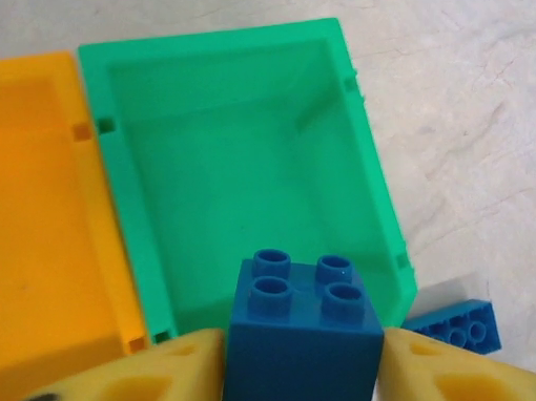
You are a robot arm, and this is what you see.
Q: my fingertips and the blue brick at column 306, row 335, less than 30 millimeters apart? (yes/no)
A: Yes
